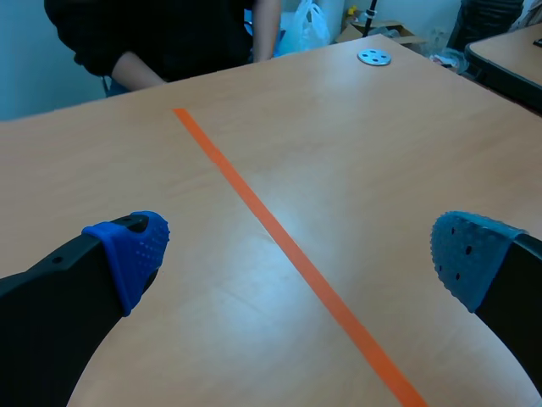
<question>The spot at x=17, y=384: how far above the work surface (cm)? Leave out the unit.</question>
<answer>25.6</answer>
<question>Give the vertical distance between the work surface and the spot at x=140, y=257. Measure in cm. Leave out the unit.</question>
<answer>24.2</answer>
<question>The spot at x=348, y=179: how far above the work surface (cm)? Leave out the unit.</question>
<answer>0.0</answer>
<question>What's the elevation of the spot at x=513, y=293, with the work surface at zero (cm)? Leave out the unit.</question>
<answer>25.8</answer>
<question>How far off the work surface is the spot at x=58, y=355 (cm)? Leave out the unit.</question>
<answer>25.0</answer>
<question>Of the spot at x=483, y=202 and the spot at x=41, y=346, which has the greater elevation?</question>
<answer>spot at x=41, y=346</answer>
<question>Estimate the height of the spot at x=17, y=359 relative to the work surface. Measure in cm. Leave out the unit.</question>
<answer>25.9</answer>
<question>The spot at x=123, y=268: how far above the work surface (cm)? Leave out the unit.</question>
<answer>24.6</answer>
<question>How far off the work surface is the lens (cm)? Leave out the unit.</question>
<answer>32.8</answer>
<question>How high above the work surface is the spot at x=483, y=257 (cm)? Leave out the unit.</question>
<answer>25.8</answer>
